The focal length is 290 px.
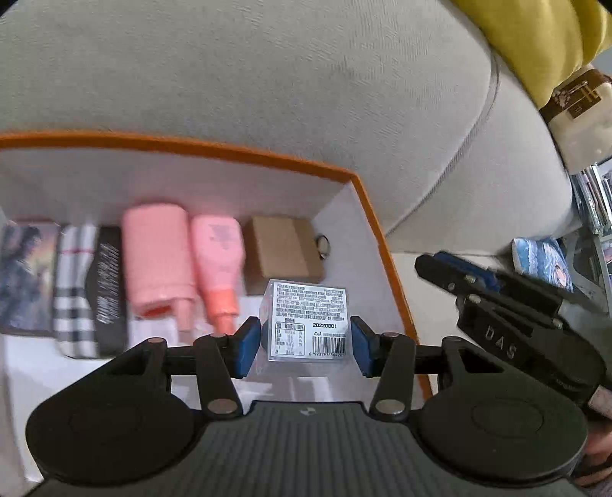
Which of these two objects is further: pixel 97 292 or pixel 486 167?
pixel 486 167

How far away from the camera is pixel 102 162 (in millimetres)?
127

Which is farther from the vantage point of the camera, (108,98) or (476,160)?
(476,160)

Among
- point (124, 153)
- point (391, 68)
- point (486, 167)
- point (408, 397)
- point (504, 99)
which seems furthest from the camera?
point (486, 167)

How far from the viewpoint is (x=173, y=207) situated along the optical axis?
7.05 inches

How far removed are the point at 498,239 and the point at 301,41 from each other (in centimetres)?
50.7

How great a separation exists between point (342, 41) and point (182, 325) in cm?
21.1

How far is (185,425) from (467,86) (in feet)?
0.973

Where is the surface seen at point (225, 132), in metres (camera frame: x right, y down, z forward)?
(-0.057, -0.078, 0.164)

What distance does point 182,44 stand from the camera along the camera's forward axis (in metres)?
0.109

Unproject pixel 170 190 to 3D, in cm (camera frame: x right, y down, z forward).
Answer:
(-9.8, -4.3, 17.0)

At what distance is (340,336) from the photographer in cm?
13.5

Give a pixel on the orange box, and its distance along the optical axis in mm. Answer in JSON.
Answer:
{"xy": [367, 213], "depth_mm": 205}

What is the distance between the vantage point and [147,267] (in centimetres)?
15.9

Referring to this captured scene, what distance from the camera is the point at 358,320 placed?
0.134m

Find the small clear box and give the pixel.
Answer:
(306,319)

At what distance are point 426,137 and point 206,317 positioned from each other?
0.241 meters

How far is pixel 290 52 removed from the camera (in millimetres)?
138

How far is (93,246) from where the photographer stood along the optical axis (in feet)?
0.521
